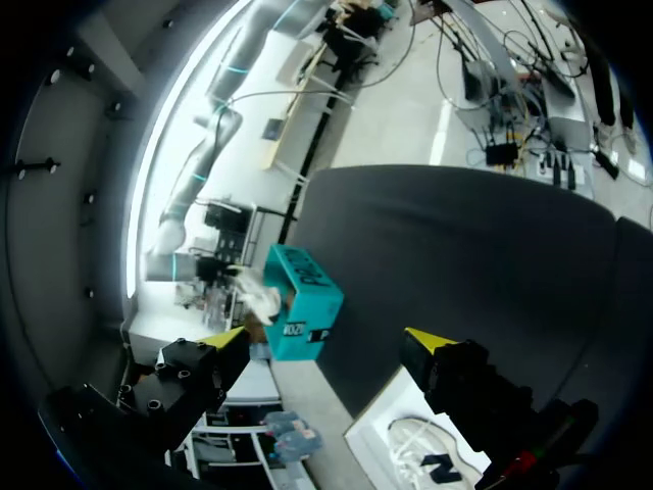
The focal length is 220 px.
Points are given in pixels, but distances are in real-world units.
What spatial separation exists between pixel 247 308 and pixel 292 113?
10.356 feet

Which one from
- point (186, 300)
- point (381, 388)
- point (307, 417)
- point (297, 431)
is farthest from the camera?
point (186, 300)

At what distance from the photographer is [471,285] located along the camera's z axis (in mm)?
327

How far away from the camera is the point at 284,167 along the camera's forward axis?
2.636 meters

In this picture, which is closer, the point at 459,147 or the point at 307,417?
the point at 459,147

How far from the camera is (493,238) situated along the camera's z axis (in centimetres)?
30.3

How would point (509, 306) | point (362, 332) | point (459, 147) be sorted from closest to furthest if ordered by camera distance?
point (509, 306) < point (362, 332) < point (459, 147)

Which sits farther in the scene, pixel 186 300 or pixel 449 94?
pixel 186 300

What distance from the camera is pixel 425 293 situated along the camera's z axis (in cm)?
41.2

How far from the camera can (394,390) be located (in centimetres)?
34.7

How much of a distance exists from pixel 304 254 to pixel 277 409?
2.794 metres

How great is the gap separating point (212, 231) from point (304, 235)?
7.839ft

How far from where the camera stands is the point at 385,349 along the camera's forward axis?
0.469m

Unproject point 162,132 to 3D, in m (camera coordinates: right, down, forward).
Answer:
(-2.382, -1.723, 2.065)

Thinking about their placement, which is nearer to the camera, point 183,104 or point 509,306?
point 509,306

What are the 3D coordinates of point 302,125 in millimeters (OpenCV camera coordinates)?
(-400, -2015, 3004)

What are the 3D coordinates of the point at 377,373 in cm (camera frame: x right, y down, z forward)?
(12.4, 30.5, 46.9)

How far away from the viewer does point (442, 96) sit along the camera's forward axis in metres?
1.292

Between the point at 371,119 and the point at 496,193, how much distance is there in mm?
2315

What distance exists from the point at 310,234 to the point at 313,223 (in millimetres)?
52

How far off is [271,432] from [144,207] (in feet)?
11.374

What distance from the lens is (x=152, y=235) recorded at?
2.487 m

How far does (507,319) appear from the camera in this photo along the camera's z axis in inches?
9.87
